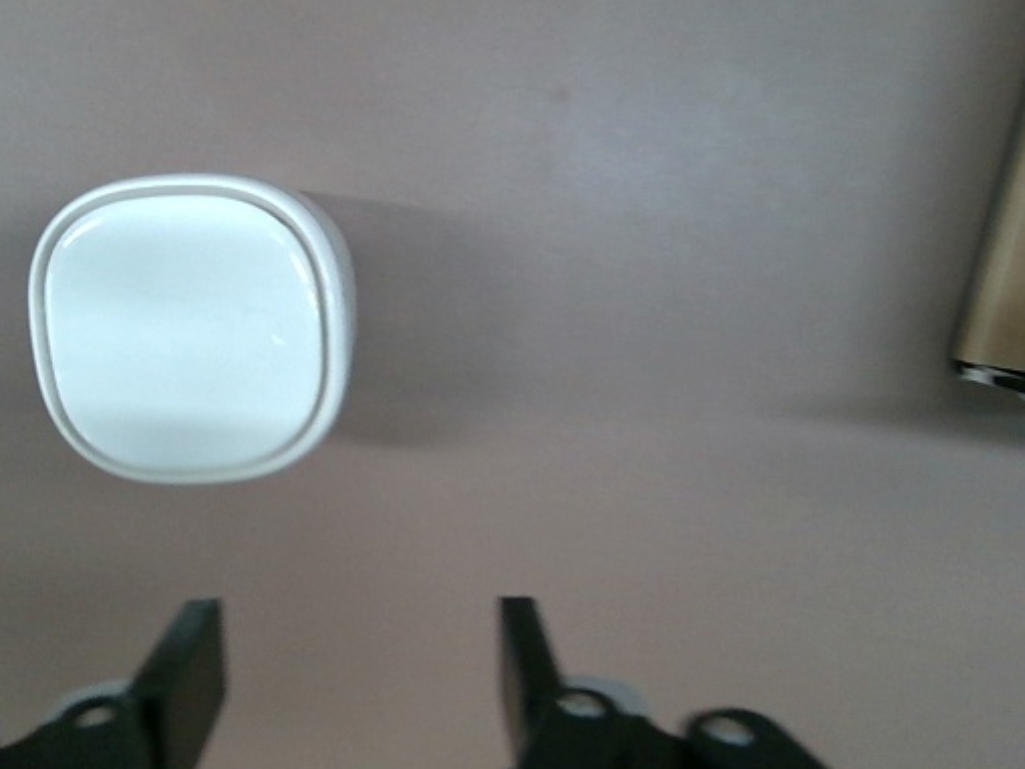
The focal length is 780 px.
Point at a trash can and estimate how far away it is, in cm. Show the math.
Pixel: (190, 327)
Edge pixels: (29, 330), (353, 330)
Apparent size = 353 - 29 = 324 px
Physical size ≈ 13.6 cm
Depth = focal length × physical size / apparent size = 780 × 13.6 / 324 = 32.7 cm
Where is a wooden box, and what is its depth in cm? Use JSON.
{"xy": [1015, 256], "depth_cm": 42.3}
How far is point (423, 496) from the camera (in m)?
0.48
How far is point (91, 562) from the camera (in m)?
0.49
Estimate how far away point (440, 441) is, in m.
0.47
